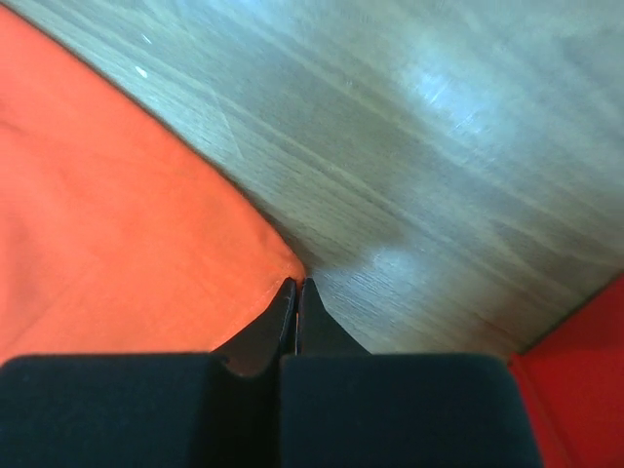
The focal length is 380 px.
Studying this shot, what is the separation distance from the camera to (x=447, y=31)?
0.12 meters

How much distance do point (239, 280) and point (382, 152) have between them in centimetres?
8.0

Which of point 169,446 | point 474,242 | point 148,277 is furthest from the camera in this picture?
point 148,277

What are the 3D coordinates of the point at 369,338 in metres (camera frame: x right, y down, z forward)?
(0.025, 0.047, 0.173)

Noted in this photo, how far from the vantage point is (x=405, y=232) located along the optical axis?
0.15 meters

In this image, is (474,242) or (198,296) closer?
(474,242)

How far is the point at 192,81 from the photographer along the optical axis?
0.441ft

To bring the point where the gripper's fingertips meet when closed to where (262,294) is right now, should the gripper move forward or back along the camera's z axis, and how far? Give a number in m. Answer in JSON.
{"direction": "forward", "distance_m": 0.019}

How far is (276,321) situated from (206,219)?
7.1 centimetres

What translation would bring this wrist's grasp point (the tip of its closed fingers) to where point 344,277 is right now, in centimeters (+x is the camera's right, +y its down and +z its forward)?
(1.9, -0.2, 1.2)

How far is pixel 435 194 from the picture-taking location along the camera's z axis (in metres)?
0.14

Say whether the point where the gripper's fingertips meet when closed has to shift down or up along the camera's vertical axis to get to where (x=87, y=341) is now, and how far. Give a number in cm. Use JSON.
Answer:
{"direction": "down", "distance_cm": 3.3}

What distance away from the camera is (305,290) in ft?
0.43

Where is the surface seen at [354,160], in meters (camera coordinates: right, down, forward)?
(0.015, -0.028, 0.140)

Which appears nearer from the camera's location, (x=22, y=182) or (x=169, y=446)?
(x=169, y=446)

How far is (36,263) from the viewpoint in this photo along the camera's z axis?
6.82 inches

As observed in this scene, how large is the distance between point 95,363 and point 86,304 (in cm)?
17.3

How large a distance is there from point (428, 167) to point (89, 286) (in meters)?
0.16

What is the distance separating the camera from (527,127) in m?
0.13

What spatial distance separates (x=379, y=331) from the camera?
17.1cm

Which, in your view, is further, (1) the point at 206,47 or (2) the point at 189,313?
(2) the point at 189,313

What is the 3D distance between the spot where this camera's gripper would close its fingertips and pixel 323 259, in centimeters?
1.7

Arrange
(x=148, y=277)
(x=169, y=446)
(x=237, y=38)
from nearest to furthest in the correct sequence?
(x=169, y=446) → (x=237, y=38) → (x=148, y=277)

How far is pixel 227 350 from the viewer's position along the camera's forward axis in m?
0.08

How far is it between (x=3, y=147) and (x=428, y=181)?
0.17 m

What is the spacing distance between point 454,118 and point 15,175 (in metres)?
0.17

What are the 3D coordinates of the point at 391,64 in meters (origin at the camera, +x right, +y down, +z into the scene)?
(0.025, -0.056, 0.125)
